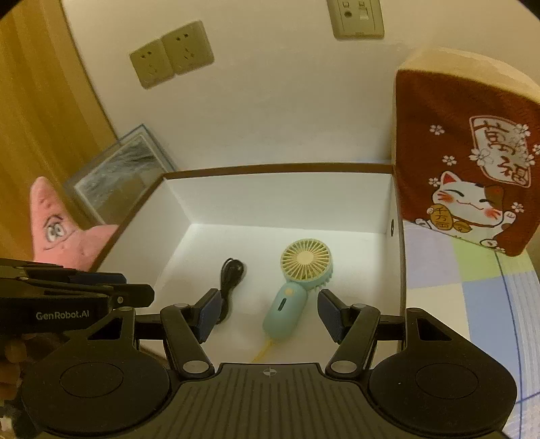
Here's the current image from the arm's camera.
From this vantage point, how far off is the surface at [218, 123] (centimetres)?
45.9

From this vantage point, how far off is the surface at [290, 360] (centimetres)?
25.1

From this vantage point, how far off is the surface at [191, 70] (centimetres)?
37.9

